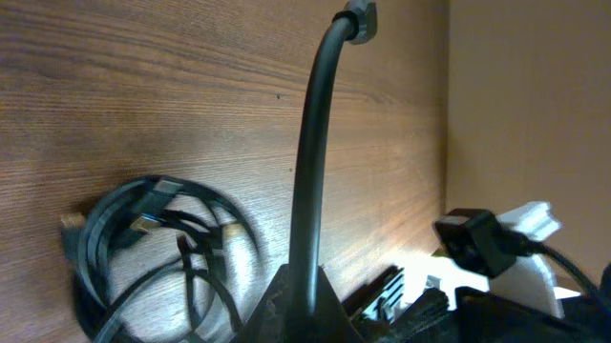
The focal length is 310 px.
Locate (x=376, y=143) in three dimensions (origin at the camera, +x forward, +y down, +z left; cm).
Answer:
(53.2, -4.9, -12.1)

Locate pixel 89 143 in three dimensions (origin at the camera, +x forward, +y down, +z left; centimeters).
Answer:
(20.9, -2.0, 14.8)

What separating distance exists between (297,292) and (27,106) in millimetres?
210

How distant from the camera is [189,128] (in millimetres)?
265

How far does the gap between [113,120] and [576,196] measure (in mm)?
920

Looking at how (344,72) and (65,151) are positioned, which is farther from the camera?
(344,72)

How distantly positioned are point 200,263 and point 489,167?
799 mm

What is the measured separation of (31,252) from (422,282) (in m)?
0.769

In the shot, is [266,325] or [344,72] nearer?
[266,325]

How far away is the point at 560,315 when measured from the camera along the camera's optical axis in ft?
0.652

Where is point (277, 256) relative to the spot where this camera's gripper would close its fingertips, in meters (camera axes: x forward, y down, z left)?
(0.263, 0.064, 0.032)

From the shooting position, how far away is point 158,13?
239 millimetres

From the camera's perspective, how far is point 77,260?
0.206 meters

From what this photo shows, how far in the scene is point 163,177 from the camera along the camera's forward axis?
0.249 meters

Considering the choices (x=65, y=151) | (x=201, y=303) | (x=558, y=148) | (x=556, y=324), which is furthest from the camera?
(x=558, y=148)

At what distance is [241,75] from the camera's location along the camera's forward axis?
304 millimetres

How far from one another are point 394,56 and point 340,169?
0.877 ft

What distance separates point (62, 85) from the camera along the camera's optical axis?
0.643 feet

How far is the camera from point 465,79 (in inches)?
32.60

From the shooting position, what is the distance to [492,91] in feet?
2.598

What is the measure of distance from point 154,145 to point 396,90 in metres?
0.465

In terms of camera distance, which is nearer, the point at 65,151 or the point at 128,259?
the point at 65,151

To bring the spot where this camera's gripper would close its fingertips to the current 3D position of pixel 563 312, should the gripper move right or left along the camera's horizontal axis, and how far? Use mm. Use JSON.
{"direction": "right", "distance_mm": 171}

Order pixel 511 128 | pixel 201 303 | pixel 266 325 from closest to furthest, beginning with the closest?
pixel 266 325, pixel 201 303, pixel 511 128

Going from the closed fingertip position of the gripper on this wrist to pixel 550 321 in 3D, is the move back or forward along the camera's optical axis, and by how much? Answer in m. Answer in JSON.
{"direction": "forward", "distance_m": 0.079}

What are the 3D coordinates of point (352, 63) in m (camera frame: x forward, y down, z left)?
(0.460, -0.162, -0.069)

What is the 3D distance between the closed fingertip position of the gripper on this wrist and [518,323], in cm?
15.9
